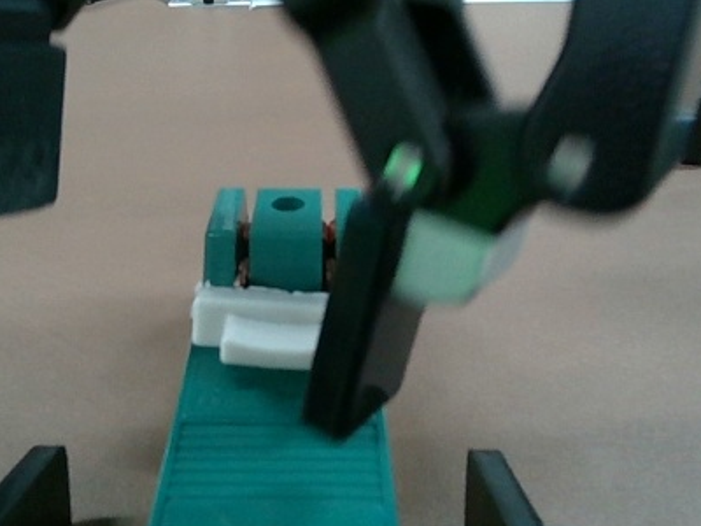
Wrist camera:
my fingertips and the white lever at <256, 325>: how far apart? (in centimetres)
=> Estimated at 5.1 centimetres.
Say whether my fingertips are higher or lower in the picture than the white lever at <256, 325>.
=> In the picture, the fingertips appear lower than the white lever at <256, 325>.
